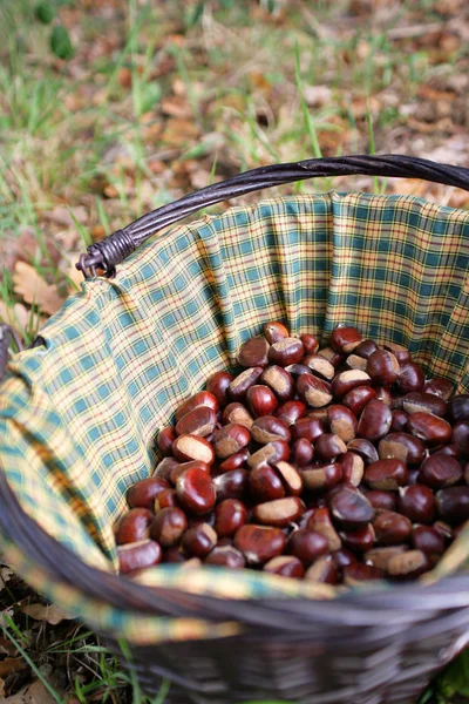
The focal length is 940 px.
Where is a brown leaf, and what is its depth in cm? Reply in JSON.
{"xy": [32, 695], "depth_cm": 55.7}
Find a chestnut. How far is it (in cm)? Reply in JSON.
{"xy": [259, 543], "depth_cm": 52.0}
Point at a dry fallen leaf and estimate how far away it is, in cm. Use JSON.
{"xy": [35, 289], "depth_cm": 76.9}
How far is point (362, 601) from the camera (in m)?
0.408
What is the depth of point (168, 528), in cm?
54.1
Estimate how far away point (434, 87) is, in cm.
101.9
